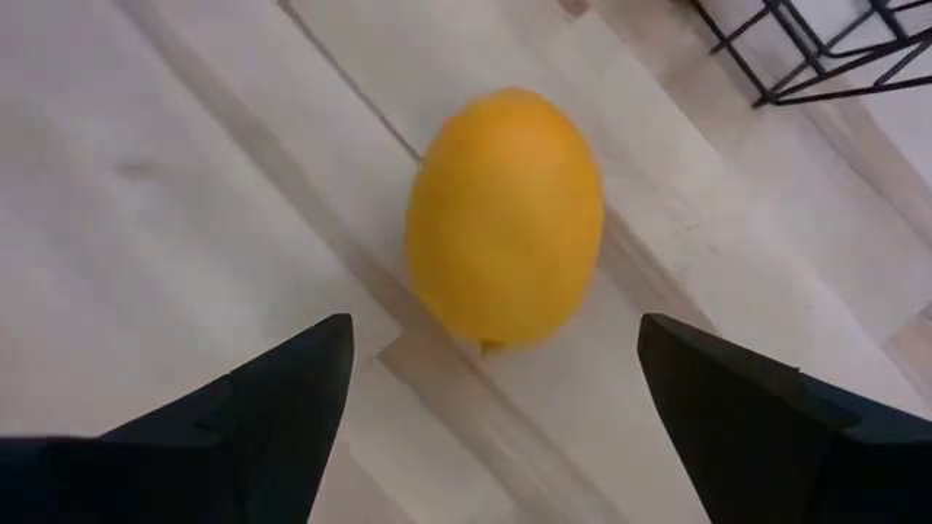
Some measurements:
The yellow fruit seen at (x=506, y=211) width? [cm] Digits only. 5.3
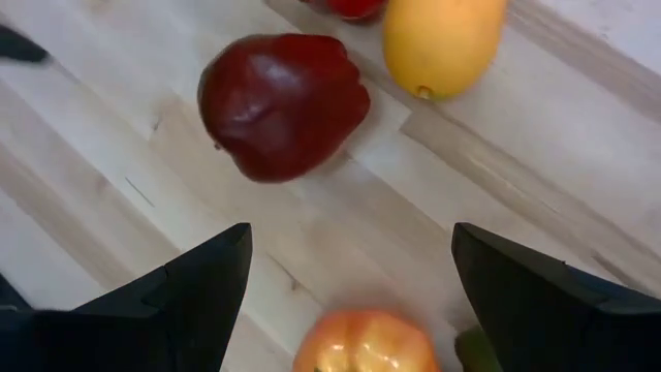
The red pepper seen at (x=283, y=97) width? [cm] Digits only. 7.8
